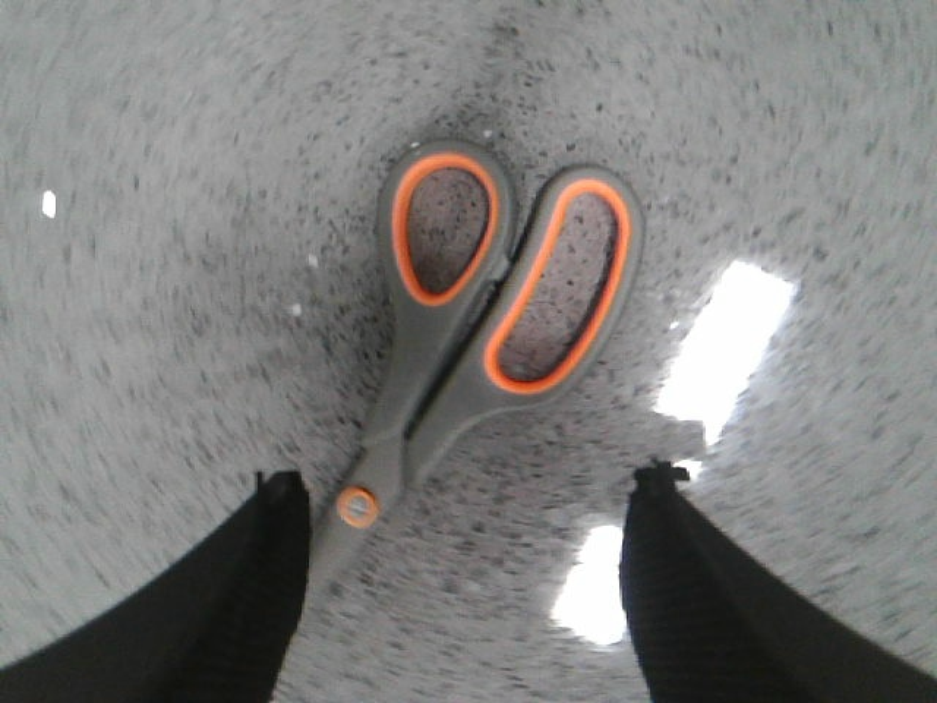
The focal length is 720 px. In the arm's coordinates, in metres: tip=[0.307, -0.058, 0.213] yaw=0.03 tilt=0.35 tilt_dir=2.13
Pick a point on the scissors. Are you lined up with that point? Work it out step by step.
Scissors: pixel (447, 380)
Going straight down, the gripper lands at: (520, 414)
Offset right in the image ≈ -0.021 m
Offset up in the image ≈ 0.011 m
Image right, in the arm's axes = (cos(yaw), sin(yaw)) = (cos(0.03), sin(0.03)) = (1.000, 0.030)
Image up, in the arm's axes = (-sin(yaw), cos(yaw)) = (-0.030, 1.000)
Move = offset right × image right + offset up × image up = -0.021 × (1.000, 0.030) + 0.011 × (-0.030, 1.000) = (-0.021, 0.010) m
Goal = tip + move = (0.307, -0.058) + (-0.021, 0.010) = (0.286, -0.048) m
Length of the move = √((-0.021)² + 0.010²) = 0.023 m
Lined up (within 0.02 m)? 0.023 ≥ 0.02, so no
